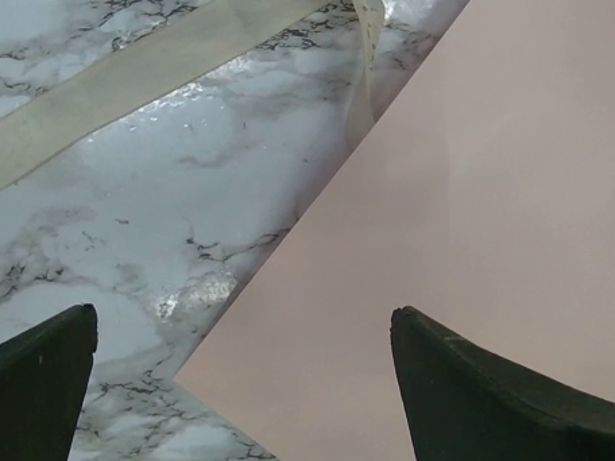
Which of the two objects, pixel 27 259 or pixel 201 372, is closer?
pixel 27 259

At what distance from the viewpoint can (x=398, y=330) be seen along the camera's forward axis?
146mm

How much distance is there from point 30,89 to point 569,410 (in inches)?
9.30

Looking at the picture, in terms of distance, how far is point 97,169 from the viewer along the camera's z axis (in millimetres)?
238

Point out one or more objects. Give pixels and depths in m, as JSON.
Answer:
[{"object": "flat pale pink paper", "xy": [503, 192], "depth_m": 0.261}, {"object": "cream ribbon", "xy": [99, 90], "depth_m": 0.229}]

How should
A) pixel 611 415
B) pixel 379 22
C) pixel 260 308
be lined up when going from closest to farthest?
pixel 611 415
pixel 379 22
pixel 260 308

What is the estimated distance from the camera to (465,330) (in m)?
0.277

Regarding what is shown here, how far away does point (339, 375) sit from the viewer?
0.276 metres

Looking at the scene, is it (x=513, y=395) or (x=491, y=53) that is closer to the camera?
(x=513, y=395)

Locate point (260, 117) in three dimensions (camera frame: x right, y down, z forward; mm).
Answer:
(-21, -51, 241)

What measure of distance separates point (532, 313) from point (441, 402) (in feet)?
0.621

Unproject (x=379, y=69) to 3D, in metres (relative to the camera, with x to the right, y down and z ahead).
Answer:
(0.032, -0.072, 0.241)

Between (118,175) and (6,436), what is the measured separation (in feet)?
0.536

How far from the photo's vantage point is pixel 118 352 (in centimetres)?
26.1

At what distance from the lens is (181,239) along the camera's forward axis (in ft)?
0.821

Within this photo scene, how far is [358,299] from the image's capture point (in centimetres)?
26.7

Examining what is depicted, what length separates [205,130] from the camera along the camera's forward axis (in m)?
0.239

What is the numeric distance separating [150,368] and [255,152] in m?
0.123
